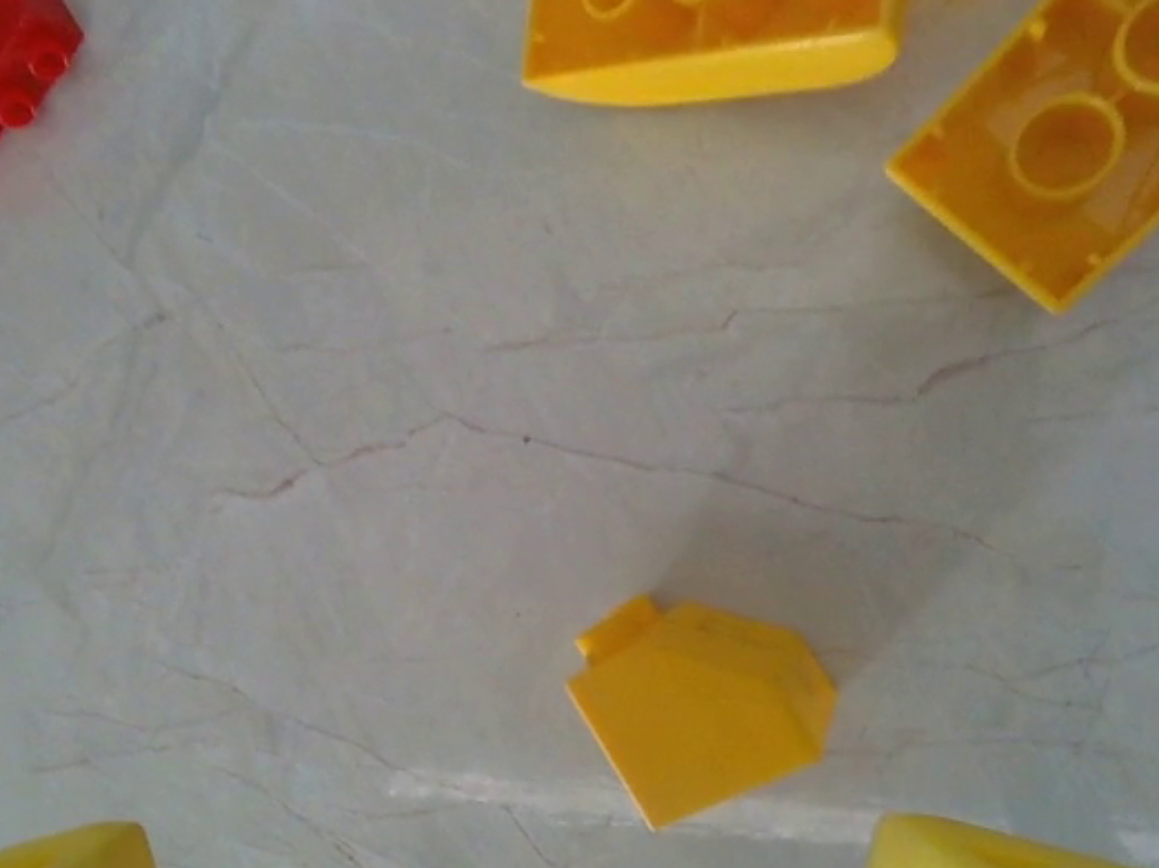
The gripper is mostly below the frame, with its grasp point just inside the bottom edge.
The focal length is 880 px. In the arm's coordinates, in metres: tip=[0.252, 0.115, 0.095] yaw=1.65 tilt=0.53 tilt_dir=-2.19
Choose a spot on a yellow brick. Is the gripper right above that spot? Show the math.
Yellow brick: at (700, 711)
Where the gripper would land: (643, 710)
Error right in the image: about 0.009 m
Error up in the image: about 0.001 m
Image right, in the arm's axes = (cos(yaw), sin(yaw)) = (cos(1.65), sin(1.65)) = (-0.079, 0.997)
Image up, in the arm's axes = (-sin(yaw), cos(yaw)) = (-0.997, -0.079)
Move = error right * image right + error up * image up = 0.009 * (-0.079, 0.997) + 0.001 * (-0.997, -0.079) = (-0.002, 0.009) m
Target = tip + move = (0.252, 0.115) + (-0.002, 0.009) = (0.250, 0.124) m
Length of the move = sqrt((-0.002)^2 + 0.009^2) = 0.009 m
Lined up (within 0.02 m)? 0.009 < 0.02, so yes
